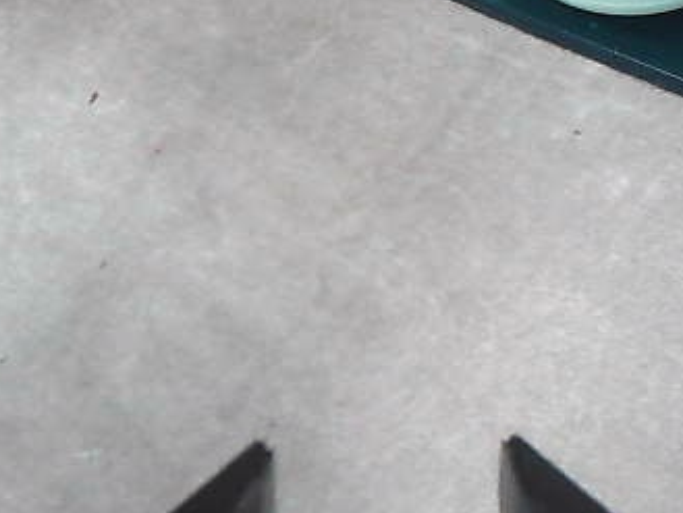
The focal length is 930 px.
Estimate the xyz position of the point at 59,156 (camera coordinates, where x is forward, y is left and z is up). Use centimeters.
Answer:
(38.4, 11.4, 4.0)

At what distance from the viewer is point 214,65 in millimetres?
378

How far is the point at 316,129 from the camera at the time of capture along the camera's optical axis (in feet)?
1.155

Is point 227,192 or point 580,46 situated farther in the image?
point 227,192

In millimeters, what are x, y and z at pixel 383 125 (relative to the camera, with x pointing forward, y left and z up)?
(344, -15, 48)

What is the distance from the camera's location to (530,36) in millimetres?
342

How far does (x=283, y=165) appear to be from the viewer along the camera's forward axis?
1.148 feet

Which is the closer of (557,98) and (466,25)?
(557,98)

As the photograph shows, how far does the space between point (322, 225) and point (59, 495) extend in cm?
12.9

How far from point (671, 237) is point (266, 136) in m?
0.153

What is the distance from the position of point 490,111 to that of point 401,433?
4.70 inches

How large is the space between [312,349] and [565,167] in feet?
0.350

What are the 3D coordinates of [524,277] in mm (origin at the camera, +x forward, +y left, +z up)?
(306, -60, -7)

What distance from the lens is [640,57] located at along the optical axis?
0.319 metres

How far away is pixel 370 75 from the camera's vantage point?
35.5cm

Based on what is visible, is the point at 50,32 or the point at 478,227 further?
the point at 50,32

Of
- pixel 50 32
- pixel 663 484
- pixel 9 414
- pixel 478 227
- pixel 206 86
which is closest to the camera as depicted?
pixel 663 484

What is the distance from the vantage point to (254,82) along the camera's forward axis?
369 millimetres

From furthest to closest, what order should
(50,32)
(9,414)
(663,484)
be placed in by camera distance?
(50,32), (9,414), (663,484)

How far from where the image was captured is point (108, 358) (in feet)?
1.115

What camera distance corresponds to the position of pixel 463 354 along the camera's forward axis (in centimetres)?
30.2

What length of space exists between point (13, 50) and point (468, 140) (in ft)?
0.692

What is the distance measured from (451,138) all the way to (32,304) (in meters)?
0.169
